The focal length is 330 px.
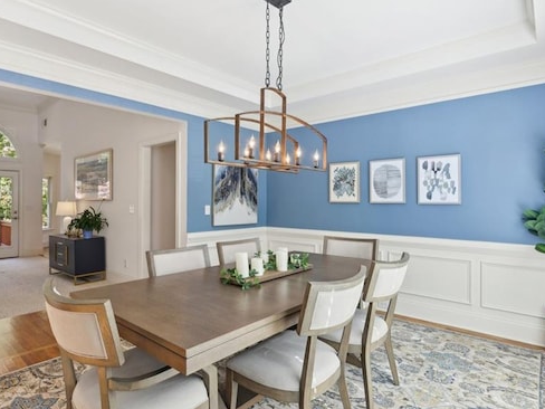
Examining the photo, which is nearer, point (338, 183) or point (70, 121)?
point (338, 183)

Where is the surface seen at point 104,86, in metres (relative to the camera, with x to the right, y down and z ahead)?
(-1.69, -1.19, 3.21)

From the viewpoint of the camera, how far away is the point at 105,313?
1.14 metres

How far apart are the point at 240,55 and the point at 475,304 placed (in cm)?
342

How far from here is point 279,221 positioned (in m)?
5.04

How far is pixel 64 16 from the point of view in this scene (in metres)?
2.45

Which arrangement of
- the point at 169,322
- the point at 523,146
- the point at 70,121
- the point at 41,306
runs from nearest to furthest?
the point at 169,322 < the point at 523,146 < the point at 41,306 < the point at 70,121

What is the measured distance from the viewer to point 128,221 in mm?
5124

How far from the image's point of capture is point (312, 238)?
4.64 metres

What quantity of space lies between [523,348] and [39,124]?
9635 mm

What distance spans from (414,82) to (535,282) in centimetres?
223

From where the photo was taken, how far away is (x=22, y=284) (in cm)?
492

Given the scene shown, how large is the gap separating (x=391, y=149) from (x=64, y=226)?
6048 millimetres

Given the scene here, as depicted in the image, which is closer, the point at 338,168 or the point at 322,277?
the point at 322,277

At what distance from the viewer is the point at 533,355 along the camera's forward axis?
291cm

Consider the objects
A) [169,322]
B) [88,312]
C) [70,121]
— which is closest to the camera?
[88,312]

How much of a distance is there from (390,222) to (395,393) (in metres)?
2.05

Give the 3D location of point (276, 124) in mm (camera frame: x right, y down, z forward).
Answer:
(50, -1221, 5022)

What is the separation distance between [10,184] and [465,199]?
902 cm

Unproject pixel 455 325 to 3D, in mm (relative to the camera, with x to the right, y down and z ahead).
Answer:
(1870, 1246, 3509)

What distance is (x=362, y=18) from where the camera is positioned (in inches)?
104

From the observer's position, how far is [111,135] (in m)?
5.49

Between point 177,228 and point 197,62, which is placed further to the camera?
point 177,228
